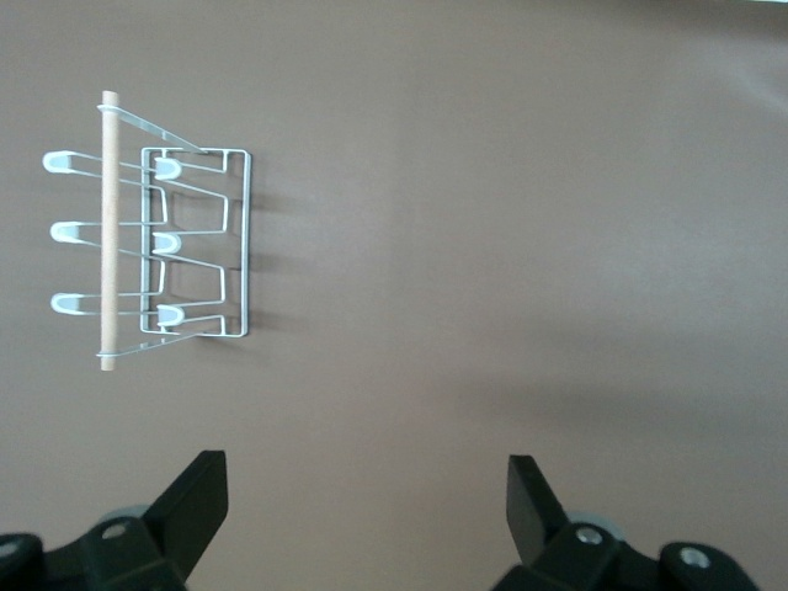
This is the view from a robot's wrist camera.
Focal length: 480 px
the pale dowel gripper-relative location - 24.4 cm to the left, 19.6 cm up, 27.3 cm forward.
